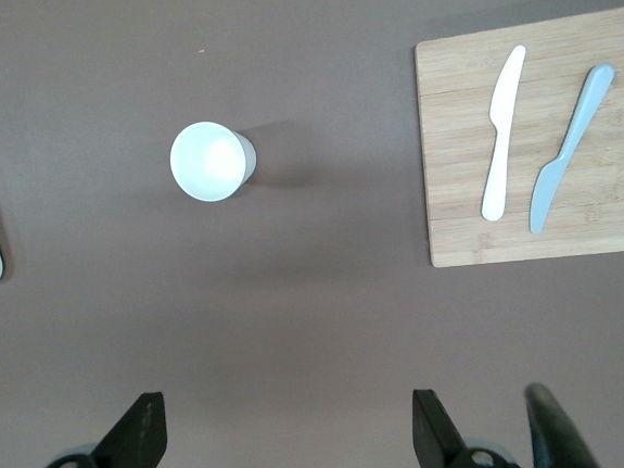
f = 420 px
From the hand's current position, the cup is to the left.
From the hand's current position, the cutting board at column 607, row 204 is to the right.
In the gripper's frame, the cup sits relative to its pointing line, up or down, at 11.7 cm up.
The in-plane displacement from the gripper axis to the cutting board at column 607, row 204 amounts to 31.5 cm right and 6.9 cm up.
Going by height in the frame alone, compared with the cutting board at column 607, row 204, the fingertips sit lower.
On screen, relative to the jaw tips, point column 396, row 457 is lower.
